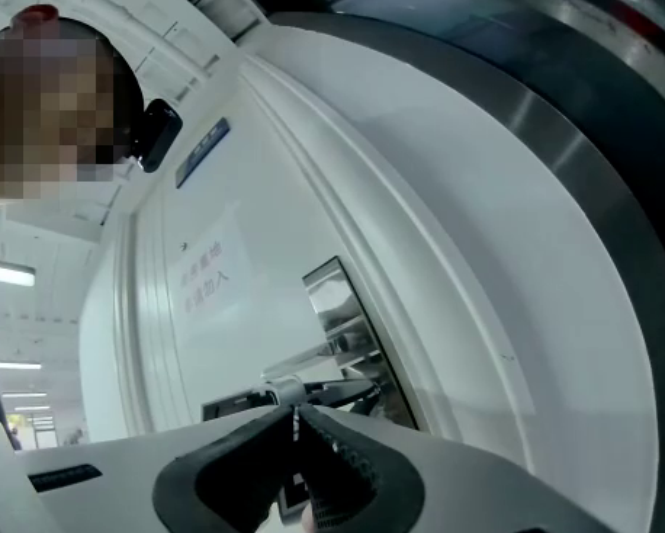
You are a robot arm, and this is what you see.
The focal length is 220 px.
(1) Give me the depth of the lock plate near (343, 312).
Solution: It's roughly 30.8 centimeters from the lens.
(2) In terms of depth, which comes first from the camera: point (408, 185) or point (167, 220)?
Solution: Point (408, 185) is closer to the camera.
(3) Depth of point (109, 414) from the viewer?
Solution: The depth is 53.8 centimeters.
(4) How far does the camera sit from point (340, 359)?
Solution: Maybe 29.1 centimeters.
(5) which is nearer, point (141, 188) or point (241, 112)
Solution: The nearer one is point (241, 112).
